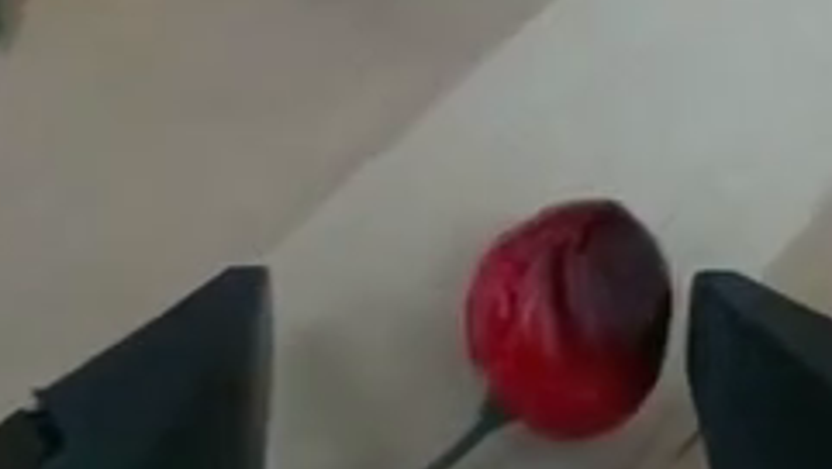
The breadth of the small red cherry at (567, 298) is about 20 millimeters.
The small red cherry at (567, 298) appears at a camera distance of 103 millimeters.
